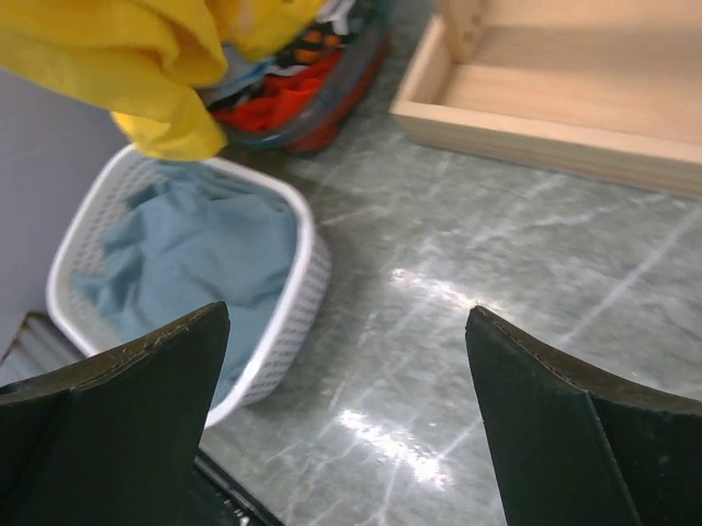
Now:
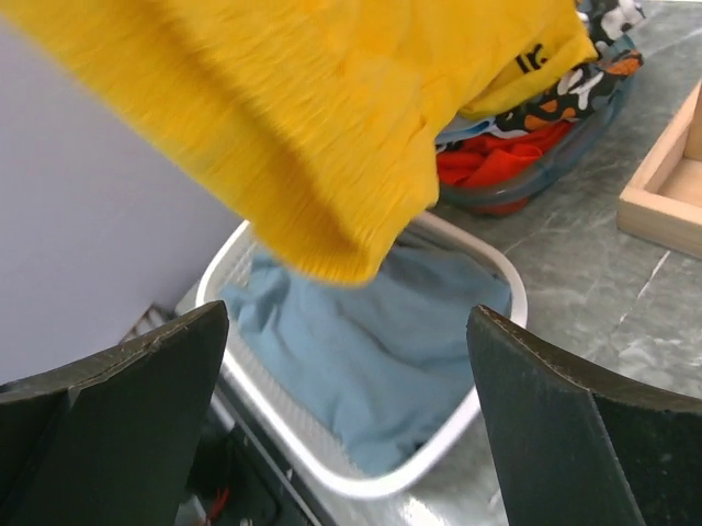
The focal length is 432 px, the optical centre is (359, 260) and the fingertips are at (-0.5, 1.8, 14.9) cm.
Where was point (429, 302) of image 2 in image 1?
[247, 246]
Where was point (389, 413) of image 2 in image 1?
[233, 352]
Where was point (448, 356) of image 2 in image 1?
[270, 291]
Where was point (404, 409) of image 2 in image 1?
[244, 346]
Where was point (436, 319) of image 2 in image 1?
[254, 260]
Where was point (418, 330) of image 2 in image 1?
[244, 273]
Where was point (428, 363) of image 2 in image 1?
[256, 300]
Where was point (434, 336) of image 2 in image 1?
[255, 276]
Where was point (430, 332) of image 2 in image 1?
[252, 273]
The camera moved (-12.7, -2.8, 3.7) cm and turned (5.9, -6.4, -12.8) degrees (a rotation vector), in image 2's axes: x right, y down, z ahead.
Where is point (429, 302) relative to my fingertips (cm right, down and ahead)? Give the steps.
Match in image 1: (247, 246)
Lens distortion: small
With the camera's turn undone = (247, 246) rotated by (-5.9, 6.4, 12.8) degrees = (298, 271)
Disparity in x = 298 − 429 = -131 px
Pixels from centre = 298 − 359 = -61 px
Depth = (focal length × move right − pixels from centre × move ahead) / disparity = (432 × (-12.7) − (-61) × 3.7) / (-131) = (-5486.4 − (-225.7)) / (-131) = -5260.7 / (-131) = 40.2 cm
Right of the camera = (x − centre x) × depth / focal length = (429 − 359) × 40.2 / 432 = 6.5 cm
Down from the camera = (y − centre y) × depth / focal length = (302 − 260) × 40.2 / 432 = 3.9 cm
From the fingertips = (right, down, depth) − fingertips = (6.5, 3.9, 40.2) − (-0.5, 1.8, 14.9) = (7.0, 2.1, 25.3) cm
Would the fingertips close on that exact spot? no
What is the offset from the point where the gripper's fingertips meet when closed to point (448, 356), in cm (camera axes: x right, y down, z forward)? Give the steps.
Match in image 1: (270, 291)
Lens distortion: small
With the camera's turn undone = (270, 291) rotated by (-5.9, 6.4, 12.8) degrees = (309, 320)
Disparity in x = 309 − 448 = -139 px
Pixels from centre = 309 − 359 = -50 px
Depth = (focal length × move right − pixels from centre × move ahead) / disparity = (432 × (-12.7) − (-50) × 3.7) / (-139) = (-5486.4 − (-185)) / (-139) = -5301.4 / (-139) = 38.1 cm
Right of the camera = (x − centre x) × depth / focal length = (448 − 359) × 38.1 / 432 = 7.8 cm
Down from the camera = (y − centre y) × depth / focal length = (356 − 260) × 38.1 / 432 = 8.5 cm
From the fingertips = (right, down, depth) − fingertips = (7.8, 8.5, 38.1) − (-0.5, 1.8, 14.9) = (8.3, 6.7, 23.2) cm
Would the fingertips close on that exact spot? no
